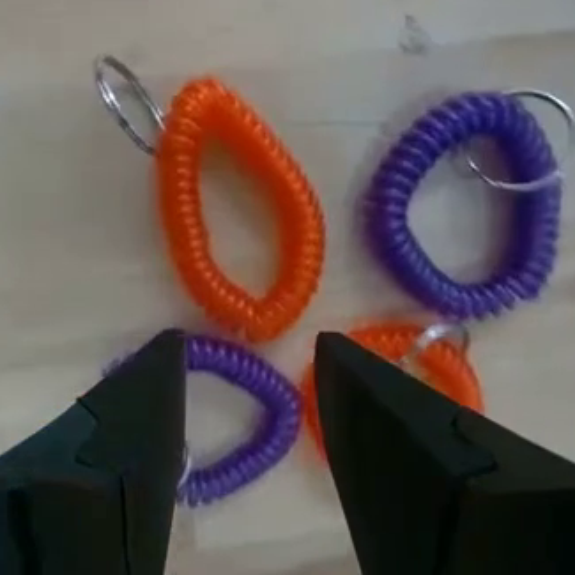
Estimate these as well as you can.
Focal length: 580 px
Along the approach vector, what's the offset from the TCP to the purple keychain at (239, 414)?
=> Approximately 42 millimetres.
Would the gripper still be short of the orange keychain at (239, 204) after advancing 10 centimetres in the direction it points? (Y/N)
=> N
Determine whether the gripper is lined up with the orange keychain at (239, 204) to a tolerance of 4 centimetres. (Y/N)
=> Y
